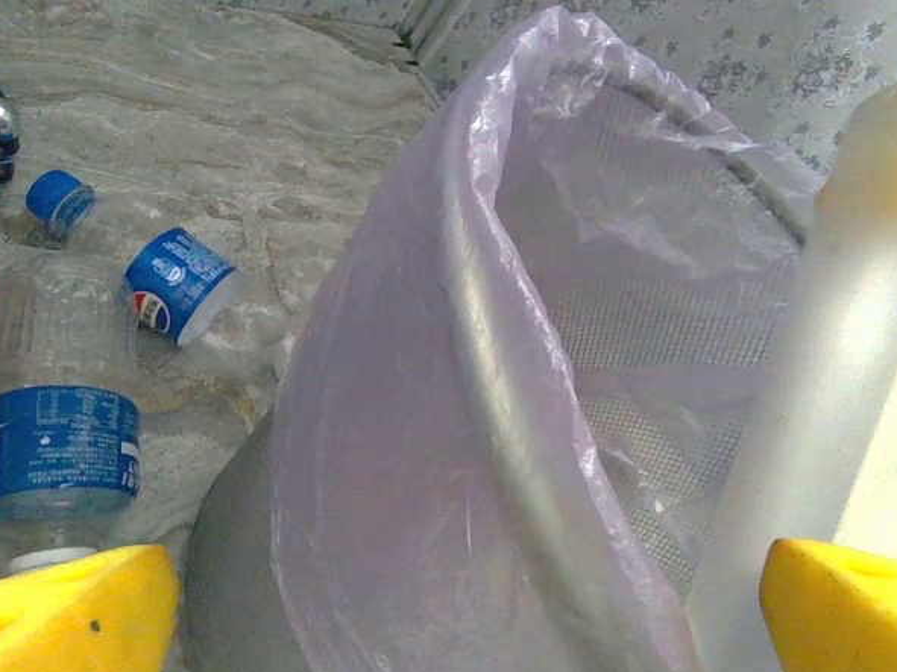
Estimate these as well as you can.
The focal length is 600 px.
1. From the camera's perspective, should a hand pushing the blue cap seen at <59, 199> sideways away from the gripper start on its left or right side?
Right.
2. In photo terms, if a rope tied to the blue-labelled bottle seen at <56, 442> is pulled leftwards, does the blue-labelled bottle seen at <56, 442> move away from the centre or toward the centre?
Away from the centre.
